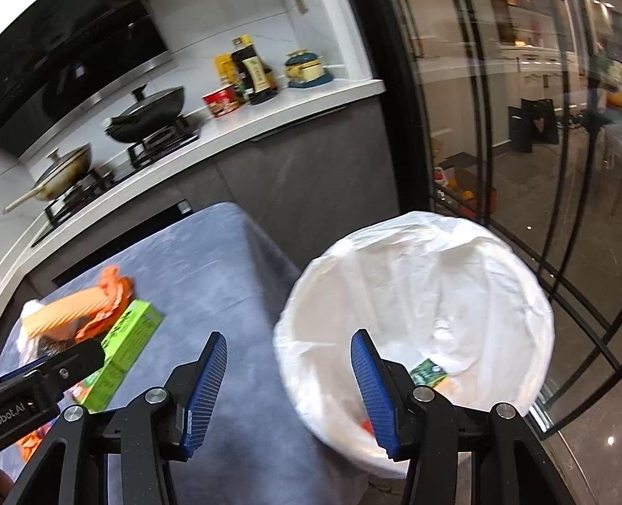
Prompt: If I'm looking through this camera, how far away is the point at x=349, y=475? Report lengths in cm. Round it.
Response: 19 centimetres from the camera.

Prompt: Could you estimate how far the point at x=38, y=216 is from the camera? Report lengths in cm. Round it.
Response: 93 centimetres.

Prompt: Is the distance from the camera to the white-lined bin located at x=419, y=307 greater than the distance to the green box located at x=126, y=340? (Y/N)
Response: Y

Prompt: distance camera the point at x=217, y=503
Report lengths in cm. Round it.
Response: Maybe 15 centimetres.

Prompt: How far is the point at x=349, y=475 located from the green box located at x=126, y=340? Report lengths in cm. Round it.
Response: Around 27 centimetres, point to point.

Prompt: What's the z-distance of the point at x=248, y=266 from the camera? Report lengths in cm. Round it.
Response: The depth is 36 centimetres.

